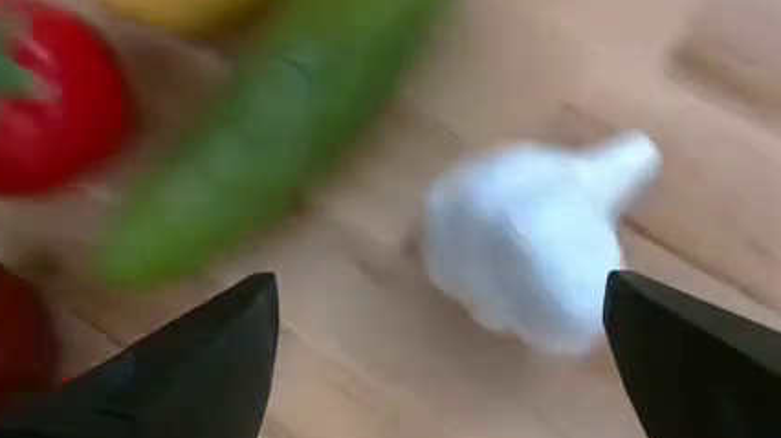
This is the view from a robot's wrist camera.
### Trimming the picture from its left side, which would disappear sooner: the white garlic or the cucumber?
The cucumber

### To wedge a folded napkin into the gap between the white garlic and the cucumber, which side of the white garlic should it go against, from the camera's view: right or left?
Left

